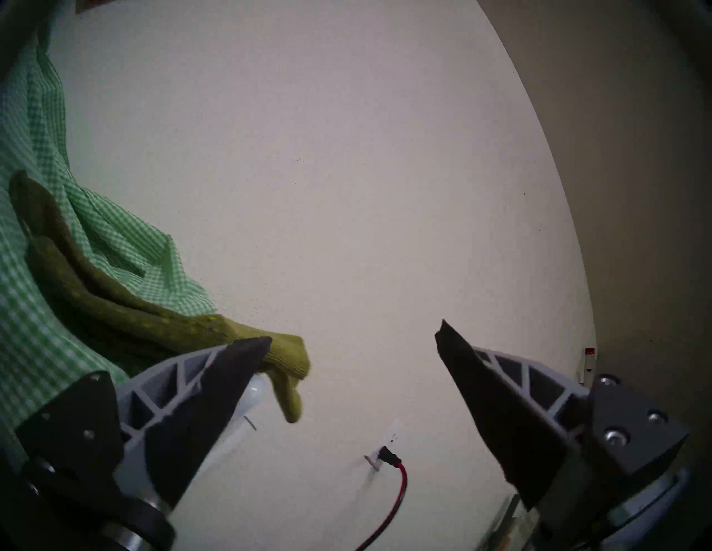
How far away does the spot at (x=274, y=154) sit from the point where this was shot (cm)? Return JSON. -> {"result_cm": 51.0}
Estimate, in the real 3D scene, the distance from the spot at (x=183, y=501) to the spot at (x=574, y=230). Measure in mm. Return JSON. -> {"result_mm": 2311}
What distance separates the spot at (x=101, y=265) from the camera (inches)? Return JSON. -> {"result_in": 10.1}
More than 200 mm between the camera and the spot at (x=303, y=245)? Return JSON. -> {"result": true}
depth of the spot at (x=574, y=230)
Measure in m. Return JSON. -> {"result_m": 1.658}
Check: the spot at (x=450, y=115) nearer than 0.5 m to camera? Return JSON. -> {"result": false}
